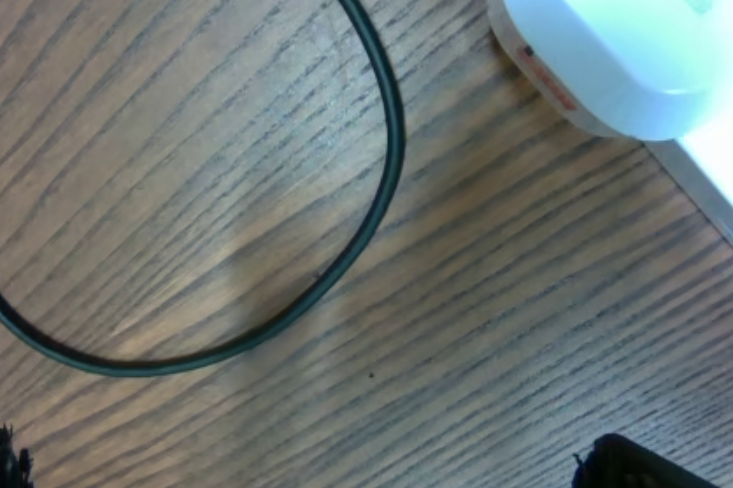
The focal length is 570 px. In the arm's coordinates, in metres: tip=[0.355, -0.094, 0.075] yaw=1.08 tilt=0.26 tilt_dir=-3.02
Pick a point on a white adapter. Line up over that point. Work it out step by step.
White adapter: at (695, 44)
Where the gripper would land: (355, 309)
Gap right in the picture ≈ 0.061 m
Gap up in the picture ≈ 0.069 m
Picture right, in the arm's axes = (cos(yaw), sin(yaw)) = (cos(1.08), sin(1.08)) = (0.471, 0.882)
Picture up, in the arm's axes = (-sin(yaw), cos(yaw)) = (-0.882, 0.471)
Move = gap right × picture right + gap up × picture up = 0.061 × (0.471, 0.882) + 0.069 × (-0.882, 0.471) = (-0.032, 0.086) m
Goal = tip + move = (0.355, -0.094) + (-0.032, 0.086) = (0.323, -0.008) m
Length of the move = √((-0.032)² + 0.086²) = 0.092 m
Lined up already (within 0.02 m)? 0.092 ≥ 0.02, so no
